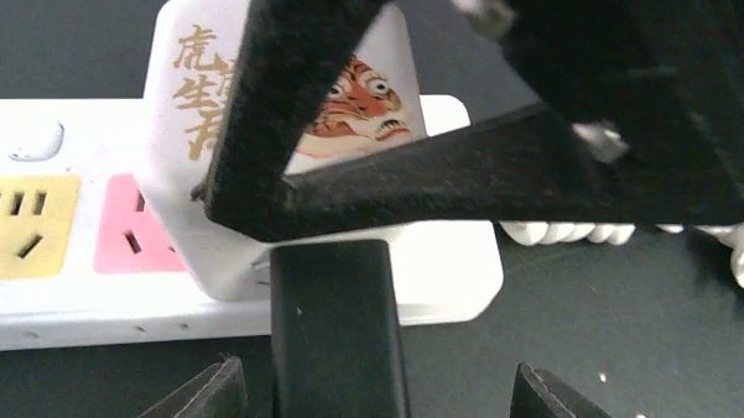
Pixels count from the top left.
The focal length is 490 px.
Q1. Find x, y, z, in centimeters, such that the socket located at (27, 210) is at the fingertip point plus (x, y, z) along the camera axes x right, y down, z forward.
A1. -10.3, -3.8, 4.6

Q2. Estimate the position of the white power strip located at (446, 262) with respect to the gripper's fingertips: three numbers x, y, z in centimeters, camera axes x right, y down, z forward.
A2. 2.0, -2.2, 5.1

